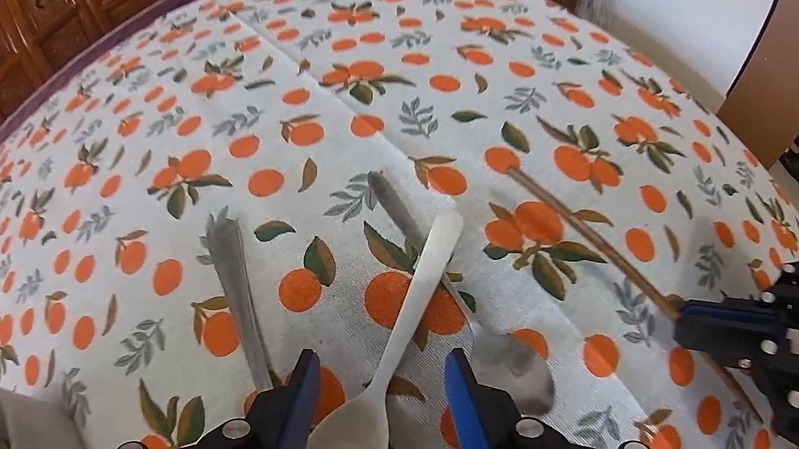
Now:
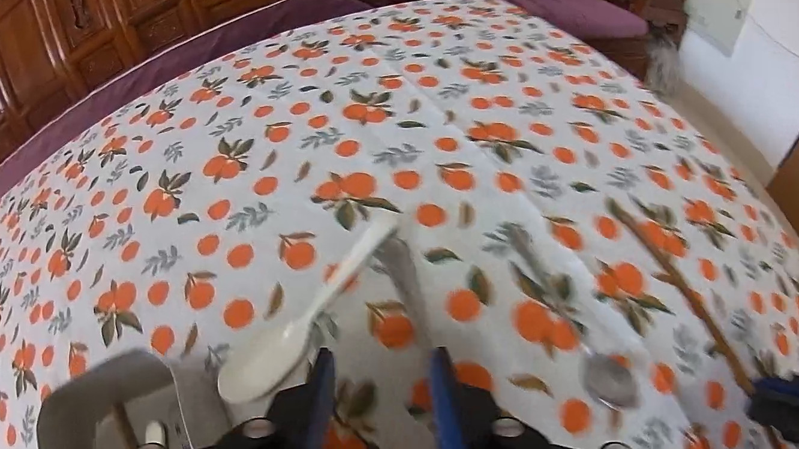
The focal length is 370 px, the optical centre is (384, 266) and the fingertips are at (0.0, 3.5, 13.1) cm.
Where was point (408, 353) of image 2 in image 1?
[235, 359]
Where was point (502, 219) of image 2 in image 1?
[354, 172]
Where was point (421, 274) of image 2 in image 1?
[250, 257]
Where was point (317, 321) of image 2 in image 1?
[146, 331]
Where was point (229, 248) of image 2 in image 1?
[77, 262]
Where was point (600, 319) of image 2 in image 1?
[496, 283]
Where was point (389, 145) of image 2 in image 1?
[232, 113]
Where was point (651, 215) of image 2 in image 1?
[567, 139]
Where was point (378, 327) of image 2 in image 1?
[203, 329]
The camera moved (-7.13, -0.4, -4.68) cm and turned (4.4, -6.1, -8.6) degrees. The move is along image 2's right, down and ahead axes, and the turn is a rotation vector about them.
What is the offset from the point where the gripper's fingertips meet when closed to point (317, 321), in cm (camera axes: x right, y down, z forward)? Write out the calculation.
In image 1: (146, 331)
Lens distortion: too large to triangulate
Estimated depth ≈ 21.9 cm
Right of the camera = (x - centre x) × depth / focal length = (317 - 384) × 21.9 / 370 = -4.0 cm
Down from the camera = (y - centre y) × depth / focal length = (321 - 266) × 21.9 / 370 = 3.3 cm
Offset = (right, down, depth) - fingertips = (-4.0, 3.3, 21.9) - (0.0, 3.5, 13.1) = (-4.0, -0.2, 8.8) cm
Between the fingers? no
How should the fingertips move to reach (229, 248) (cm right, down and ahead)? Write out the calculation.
In image 1: (77, 262)
Lens distortion: too large to triangulate
Estimated depth ≈ 25.3 cm
Right of the camera ≈ -11.3 cm
Down from the camera ≈ -1.3 cm
Offset = (right, down, depth) - fingertips = (-11.3, -1.3, 25.3) - (0.0, 3.5, 13.1) = (-11.3, -4.8, 12.2) cm
Between the fingers? no
